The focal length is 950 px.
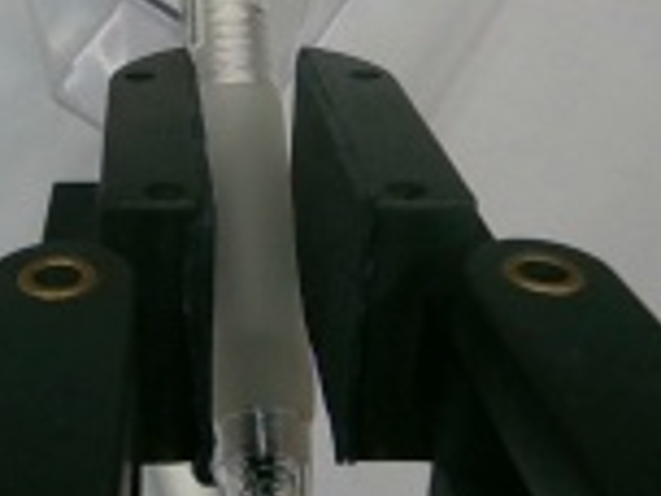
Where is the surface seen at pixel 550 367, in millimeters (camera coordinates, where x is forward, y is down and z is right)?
(71, 8, 15)

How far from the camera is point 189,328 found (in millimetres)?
85

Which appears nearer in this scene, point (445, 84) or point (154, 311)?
point (154, 311)

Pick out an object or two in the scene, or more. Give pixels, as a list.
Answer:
- clear pen (228, 63)

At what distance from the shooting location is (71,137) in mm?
276

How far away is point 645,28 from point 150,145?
25.7 centimetres

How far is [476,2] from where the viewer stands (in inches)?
12.09

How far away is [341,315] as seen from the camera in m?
0.09

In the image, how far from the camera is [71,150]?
0.28 m

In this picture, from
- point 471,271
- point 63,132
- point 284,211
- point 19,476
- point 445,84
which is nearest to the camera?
point 19,476

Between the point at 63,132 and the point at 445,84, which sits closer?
the point at 63,132

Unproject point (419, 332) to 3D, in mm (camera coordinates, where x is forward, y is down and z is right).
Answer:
(89, 8, 8)

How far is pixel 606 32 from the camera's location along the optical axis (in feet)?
1.02

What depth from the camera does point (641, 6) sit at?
0.32 m

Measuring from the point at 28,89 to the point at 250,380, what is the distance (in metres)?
0.20

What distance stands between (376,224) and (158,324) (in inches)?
0.84

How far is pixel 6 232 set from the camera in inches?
10.47

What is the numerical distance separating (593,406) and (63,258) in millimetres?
42
